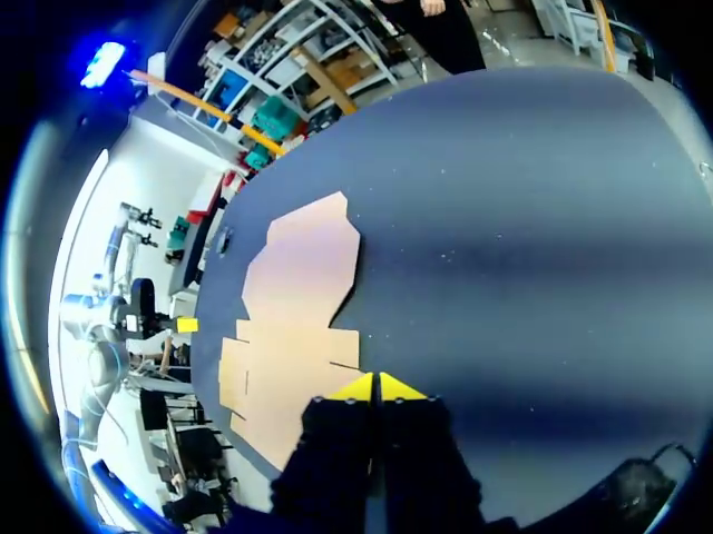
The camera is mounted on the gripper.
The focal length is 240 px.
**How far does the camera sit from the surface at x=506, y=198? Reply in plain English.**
The distance between the camera and the surface at x=506, y=198 comes out to 17.6 cm.

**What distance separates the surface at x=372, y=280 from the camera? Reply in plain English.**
Measured from the camera, the surface at x=372, y=280 is 23.5 cm away.

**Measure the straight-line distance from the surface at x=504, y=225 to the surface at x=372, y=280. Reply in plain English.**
Measured point to point, the surface at x=504, y=225 and the surface at x=372, y=280 are 13.7 cm apart.

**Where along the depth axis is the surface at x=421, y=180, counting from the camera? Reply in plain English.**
From where the picture was taken, the surface at x=421, y=180 is about 23.5 cm away.

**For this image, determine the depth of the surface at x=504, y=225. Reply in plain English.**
Measured from the camera, the surface at x=504, y=225 is 17.3 cm away.

